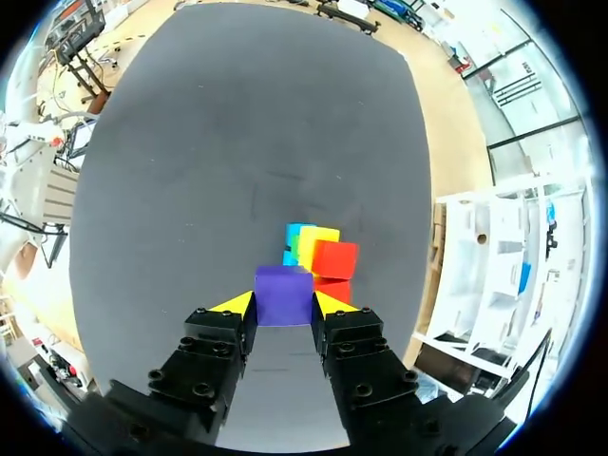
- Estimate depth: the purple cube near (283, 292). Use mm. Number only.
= 108
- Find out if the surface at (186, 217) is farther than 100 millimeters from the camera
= Yes
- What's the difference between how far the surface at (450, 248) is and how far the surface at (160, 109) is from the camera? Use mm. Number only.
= 900
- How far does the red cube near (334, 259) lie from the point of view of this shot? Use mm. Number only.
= 159
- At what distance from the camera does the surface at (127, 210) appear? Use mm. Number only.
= 219
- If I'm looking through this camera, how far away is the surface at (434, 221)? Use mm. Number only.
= 1281
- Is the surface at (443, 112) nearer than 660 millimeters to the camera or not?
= No
